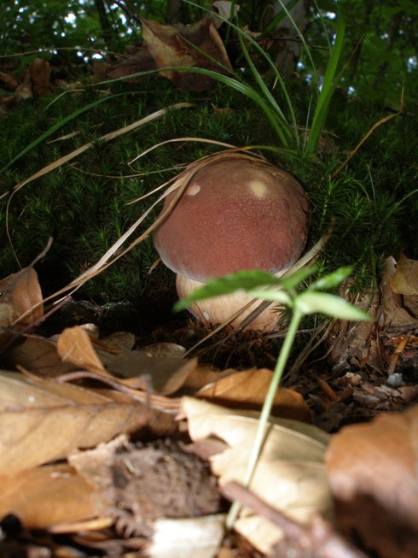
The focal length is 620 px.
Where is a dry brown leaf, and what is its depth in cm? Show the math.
Location: (274, 467)
Endpoints: (183, 397), (328, 513)
Span in pixels = √((328 − 183)² + (513 − 397)²) = 186 px
Real span ≈ 6.2 cm
Distance from the camera = focal length × real span / span in pixels = 620 × 6.2 / 186 = 20.7 cm
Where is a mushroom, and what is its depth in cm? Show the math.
Location: (232, 229)
Endpoints: (191, 311), (264, 161)
Span in pixels = √((264 − 191)² + (311 − 161)²) = 167 px
Real span ≈ 9.0 cm
Distance from the camera = focal length × real span / span in pixels = 620 × 9.0 / 167 = 33.4 cm
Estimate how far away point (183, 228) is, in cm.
33.8
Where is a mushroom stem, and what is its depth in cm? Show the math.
Location: (227, 308)
Endpoints: (177, 291), (276, 322)
Span in pixels = √((276 − 177)² + (322 − 291)²) = 104 px
Real span ≈ 6.3 cm
Distance from the camera = focal length × real span / span in pixels = 620 × 6.3 / 104 = 37.6 cm
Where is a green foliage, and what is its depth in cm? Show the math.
Location: (298, 311)
Endpoints: (227, 524), (296, 273)
Span in pixels = √((296 − 227)² + (524 − 273)²) = 260 px
Real span ≈ 7.8 cm
Distance from the camera = focal length × real span / span in pixels = 620 × 7.8 / 260 = 18.6 cm
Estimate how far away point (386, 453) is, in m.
0.185
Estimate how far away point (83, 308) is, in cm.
39.2
